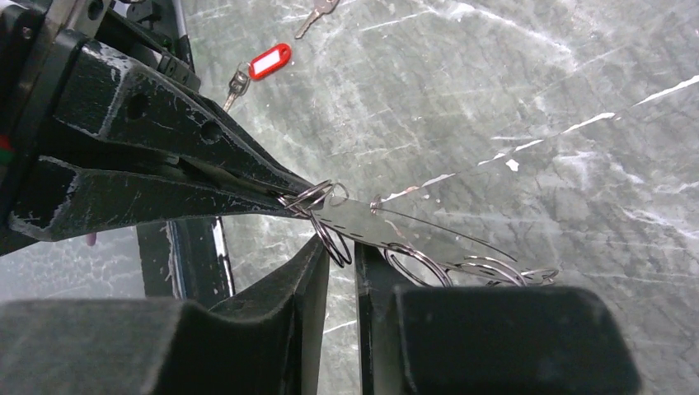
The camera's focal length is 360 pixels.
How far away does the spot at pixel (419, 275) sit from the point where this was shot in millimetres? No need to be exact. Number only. 252
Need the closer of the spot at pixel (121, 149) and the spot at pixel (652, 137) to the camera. spot at pixel (121, 149)
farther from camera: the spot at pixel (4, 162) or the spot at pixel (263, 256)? spot at pixel (263, 256)
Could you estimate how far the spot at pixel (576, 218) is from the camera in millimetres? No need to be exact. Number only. 214
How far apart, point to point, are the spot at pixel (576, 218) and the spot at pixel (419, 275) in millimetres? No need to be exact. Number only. 105
